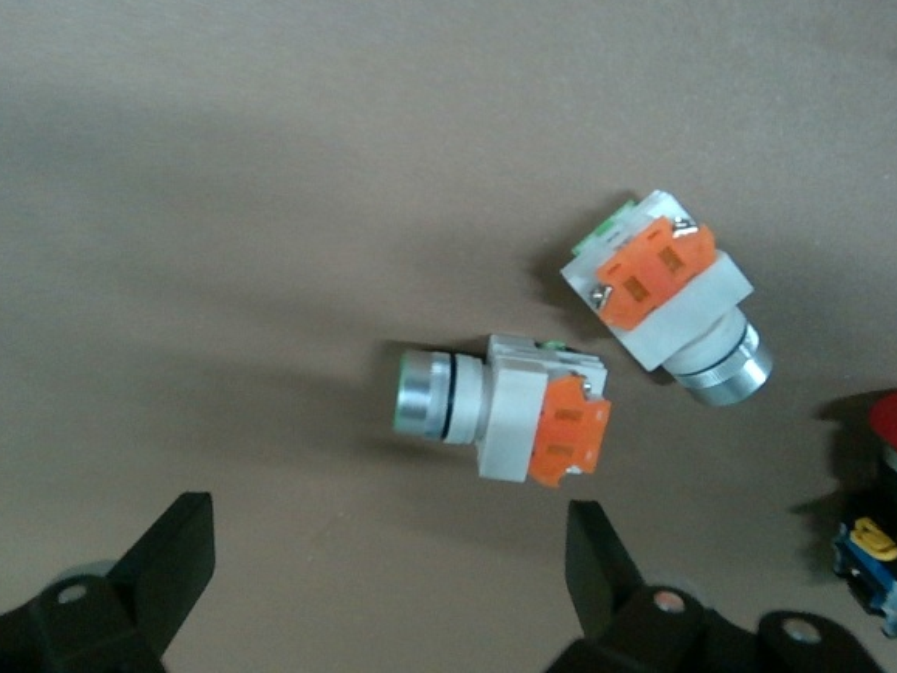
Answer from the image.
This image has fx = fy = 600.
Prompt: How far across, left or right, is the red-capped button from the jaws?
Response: About 6 inches right, I think.

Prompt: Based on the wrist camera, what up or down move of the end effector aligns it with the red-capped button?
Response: About 1 inch up.

